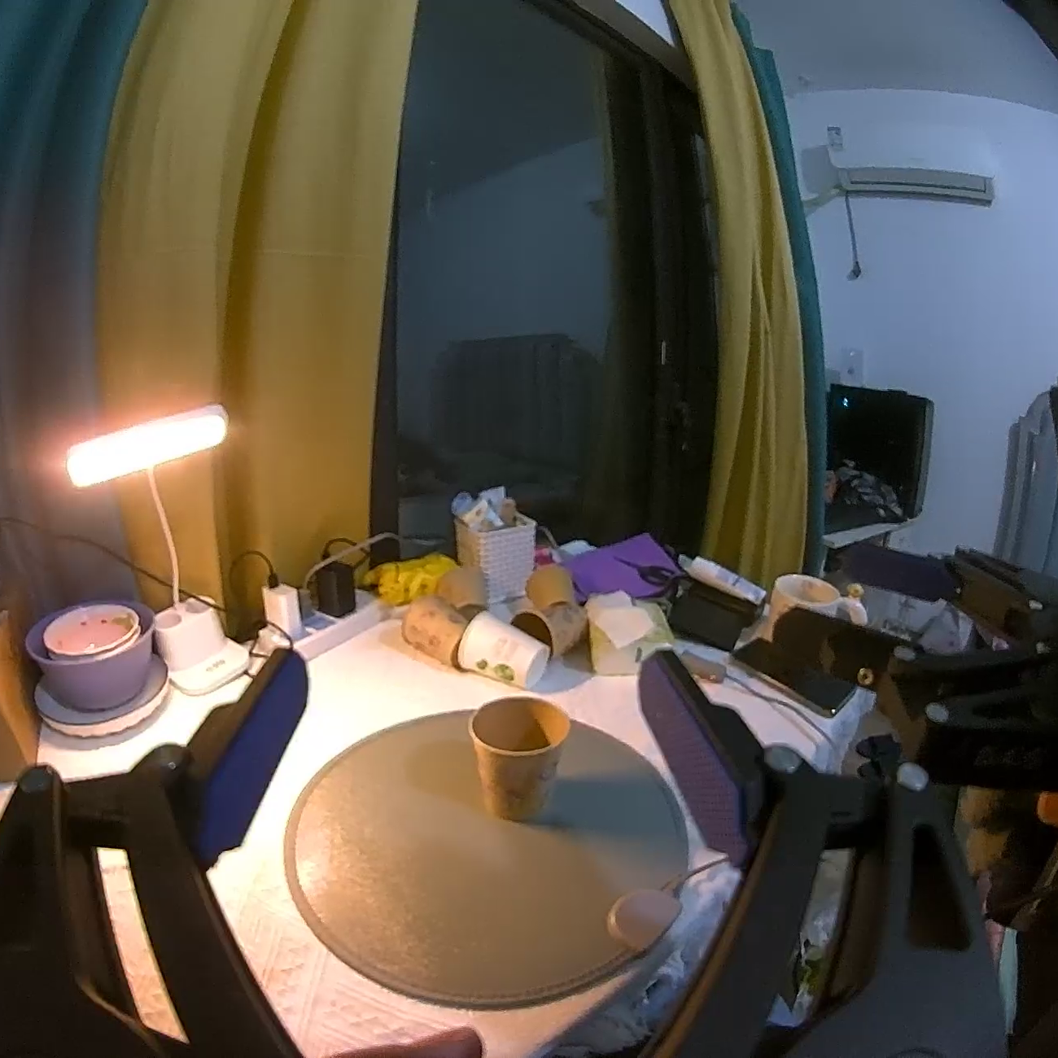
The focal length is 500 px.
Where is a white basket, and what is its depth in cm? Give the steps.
Location: (502, 553)
Edges: (495, 530), (501, 601)
Size in pixels = sqrt((501 - 495)^2 + (601 - 530)^2) = 71 px
Actual size ≈ 11.1 cm
Distance from the camera = focal length * actual size / size in pixels = 500 * 11.1 / 71 = 78.2 cm
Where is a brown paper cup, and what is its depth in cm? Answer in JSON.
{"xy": [520, 736], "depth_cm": 37.8}
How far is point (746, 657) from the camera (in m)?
0.535
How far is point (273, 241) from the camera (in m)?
0.483
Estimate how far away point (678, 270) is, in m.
1.118
